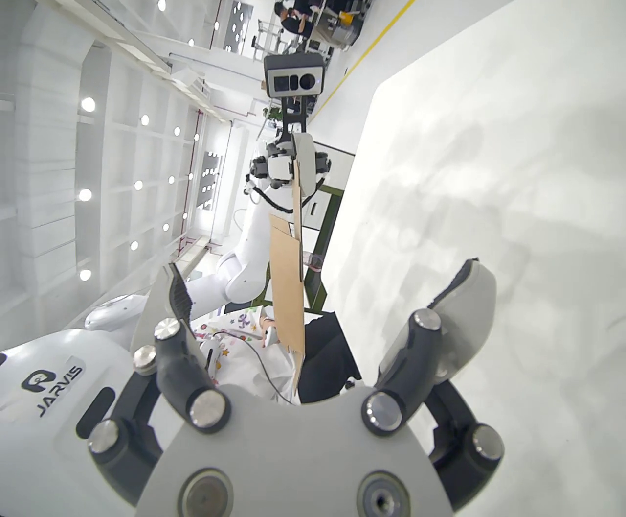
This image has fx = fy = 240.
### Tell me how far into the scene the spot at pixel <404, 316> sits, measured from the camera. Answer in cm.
35 cm

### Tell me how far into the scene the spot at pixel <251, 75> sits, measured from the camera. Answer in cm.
479 cm

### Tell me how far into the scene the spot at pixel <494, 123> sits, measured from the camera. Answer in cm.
25 cm

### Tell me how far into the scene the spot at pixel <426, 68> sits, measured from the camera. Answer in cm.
41 cm

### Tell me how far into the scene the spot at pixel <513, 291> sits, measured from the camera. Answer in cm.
20 cm

